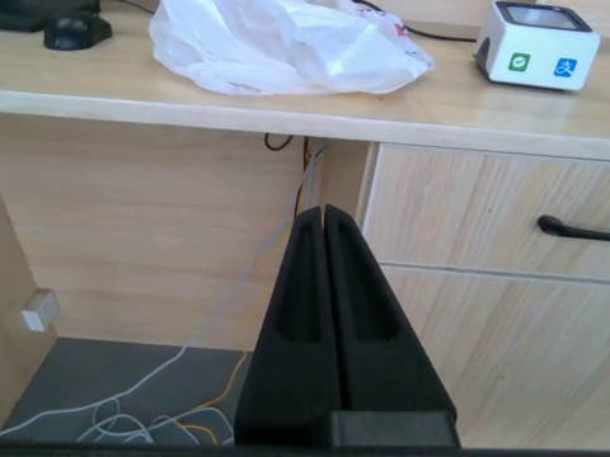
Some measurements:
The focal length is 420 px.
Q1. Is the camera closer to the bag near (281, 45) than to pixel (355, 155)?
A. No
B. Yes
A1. B.

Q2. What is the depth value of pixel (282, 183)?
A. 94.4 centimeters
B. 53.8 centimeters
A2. A.

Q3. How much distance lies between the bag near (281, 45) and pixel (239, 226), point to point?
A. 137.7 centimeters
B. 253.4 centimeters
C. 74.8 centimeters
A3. C.

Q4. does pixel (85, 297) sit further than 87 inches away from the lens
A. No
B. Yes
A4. A.

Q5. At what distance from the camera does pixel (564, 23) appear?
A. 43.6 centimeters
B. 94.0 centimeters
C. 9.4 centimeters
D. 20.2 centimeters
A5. A.

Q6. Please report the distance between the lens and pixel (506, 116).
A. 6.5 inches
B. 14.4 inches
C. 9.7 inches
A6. B.

